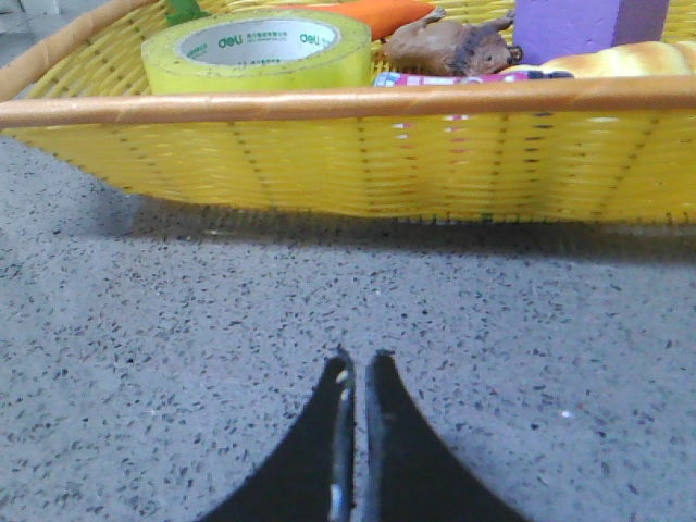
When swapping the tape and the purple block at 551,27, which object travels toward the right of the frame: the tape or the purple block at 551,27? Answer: the tape
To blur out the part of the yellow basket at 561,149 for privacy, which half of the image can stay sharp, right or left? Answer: left
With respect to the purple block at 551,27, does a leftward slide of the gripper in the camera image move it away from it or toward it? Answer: away from it
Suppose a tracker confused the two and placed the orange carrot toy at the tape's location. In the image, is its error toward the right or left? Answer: left
